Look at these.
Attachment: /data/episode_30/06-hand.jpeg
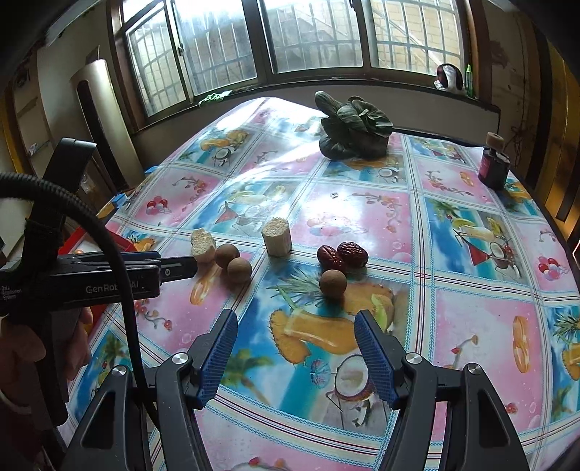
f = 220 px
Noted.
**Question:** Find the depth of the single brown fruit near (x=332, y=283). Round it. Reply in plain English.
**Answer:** Maybe 16 cm.

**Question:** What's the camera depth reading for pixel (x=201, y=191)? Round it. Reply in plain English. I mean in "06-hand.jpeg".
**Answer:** About 35 cm from the camera.

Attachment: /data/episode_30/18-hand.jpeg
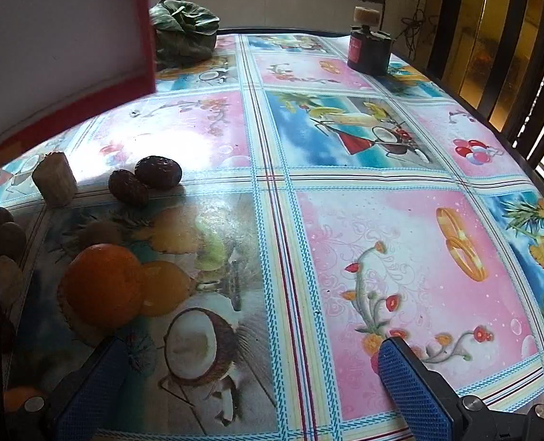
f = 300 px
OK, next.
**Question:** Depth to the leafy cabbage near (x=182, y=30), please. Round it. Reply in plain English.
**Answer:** 31 cm from the camera.

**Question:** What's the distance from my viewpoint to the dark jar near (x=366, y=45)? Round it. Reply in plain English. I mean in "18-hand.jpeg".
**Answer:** 32 cm.

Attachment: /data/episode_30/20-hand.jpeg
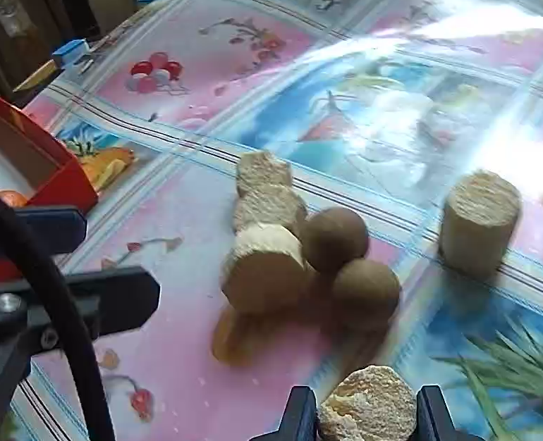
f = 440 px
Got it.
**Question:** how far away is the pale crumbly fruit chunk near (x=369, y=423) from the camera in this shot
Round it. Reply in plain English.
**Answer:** About 10 cm.

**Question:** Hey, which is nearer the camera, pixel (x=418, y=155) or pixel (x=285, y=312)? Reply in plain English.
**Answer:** Pixel (x=285, y=312) is the nearer one.

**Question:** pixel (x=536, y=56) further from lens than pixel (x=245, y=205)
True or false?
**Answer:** True.

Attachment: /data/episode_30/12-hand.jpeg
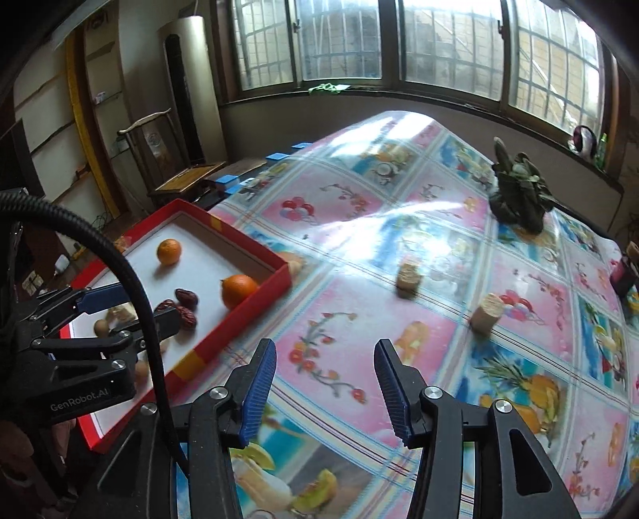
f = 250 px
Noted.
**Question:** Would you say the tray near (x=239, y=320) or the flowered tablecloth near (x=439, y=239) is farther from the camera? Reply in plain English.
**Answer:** The flowered tablecloth is deeper.

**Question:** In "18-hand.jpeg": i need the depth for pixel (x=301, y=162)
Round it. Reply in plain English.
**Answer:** Roughly 19 cm.

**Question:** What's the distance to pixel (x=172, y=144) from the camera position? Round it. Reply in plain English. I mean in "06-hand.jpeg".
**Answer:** The depth is 144 cm.

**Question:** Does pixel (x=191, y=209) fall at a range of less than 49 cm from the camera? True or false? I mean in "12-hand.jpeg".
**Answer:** True.

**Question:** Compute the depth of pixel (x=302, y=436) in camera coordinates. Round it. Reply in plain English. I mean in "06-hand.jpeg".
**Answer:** 11 cm from the camera.

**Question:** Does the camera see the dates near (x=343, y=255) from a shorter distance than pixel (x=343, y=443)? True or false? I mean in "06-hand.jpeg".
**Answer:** False.

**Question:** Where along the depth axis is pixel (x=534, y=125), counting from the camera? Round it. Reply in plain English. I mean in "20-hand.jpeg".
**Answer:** 19 cm, roughly.

